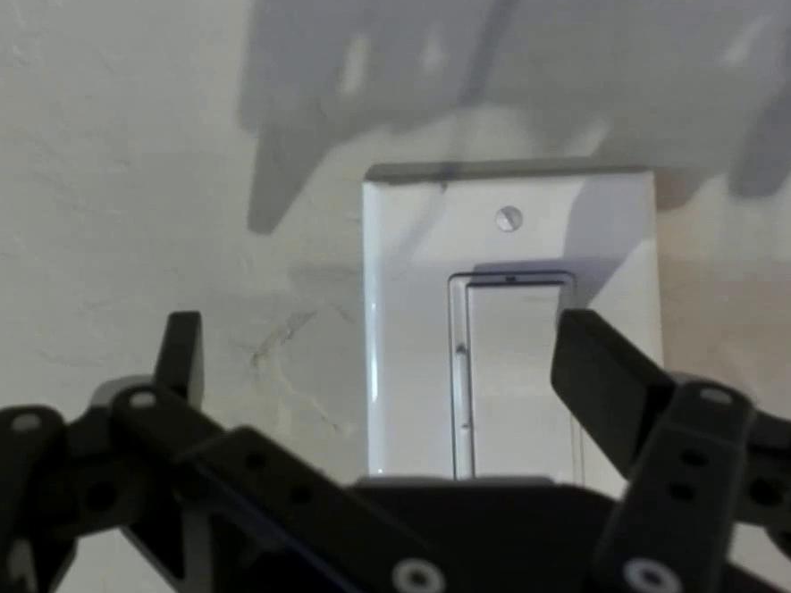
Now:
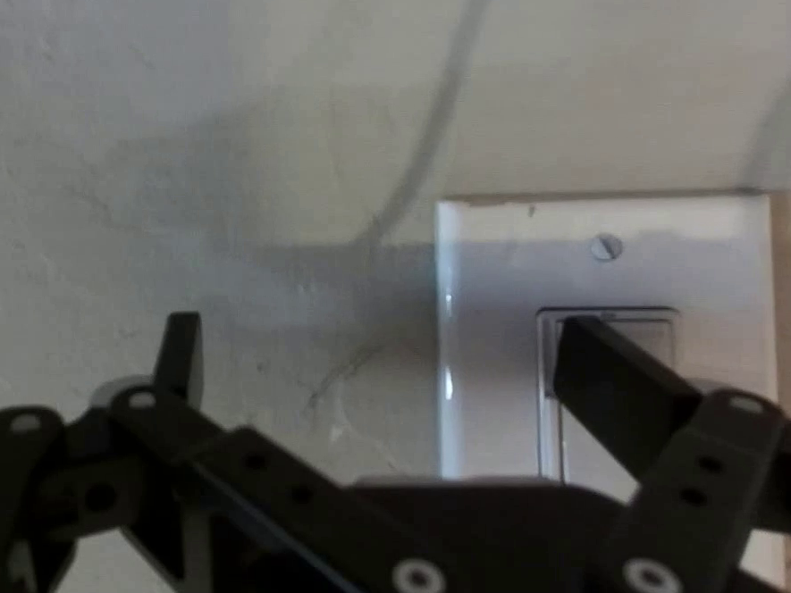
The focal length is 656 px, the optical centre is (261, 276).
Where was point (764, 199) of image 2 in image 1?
[649, 174]
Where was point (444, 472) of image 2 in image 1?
[370, 423]
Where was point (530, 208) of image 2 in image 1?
[442, 186]
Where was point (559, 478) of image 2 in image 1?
[468, 425]
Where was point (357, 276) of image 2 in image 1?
[293, 249]
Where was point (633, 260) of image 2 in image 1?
[532, 230]
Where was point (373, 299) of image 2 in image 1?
[307, 270]
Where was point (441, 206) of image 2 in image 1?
[365, 187]
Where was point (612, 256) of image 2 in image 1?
[514, 227]
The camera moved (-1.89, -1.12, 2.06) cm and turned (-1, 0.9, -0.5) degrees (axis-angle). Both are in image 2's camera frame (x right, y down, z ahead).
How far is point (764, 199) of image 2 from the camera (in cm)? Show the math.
Same point in image 1: (649, 174)
Lens distortion: small
Corrected for the turn = (649, 174) rotated by (1, -0.9, 0.5) degrees = (637, 167)
Shift in x = 637 - 764 = -127 px
Pixels from centre = 637 - 261 = 376 px
Depth = (focal length × move right - pixels from centre × move ahead) / shift = (656 × (-1.89) - 376 × 2.06) / (-127) = (-1239.84 - 774.56) / (-127) = -2014.4 / (-127) = 15.9 cm
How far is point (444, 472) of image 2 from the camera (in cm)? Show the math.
Same point in image 1: (370, 423)
Lens distortion: small
Corrected for the turn = (370, 423) rotated by (1, -0.9, 0.5) degrees = (358, 412)
Shift in x = 358 - 444 = -86 px
Pixels from centre = 358 - 261 = 97 px
Depth = (focal length × move right - pixels from centre × move ahead) / shift = (656 × (-1.89) - 97 × 2.06) / (-86) = (-1239.84 - 199.82) / (-86) = -1439.66 / (-86) = 16.7 cm
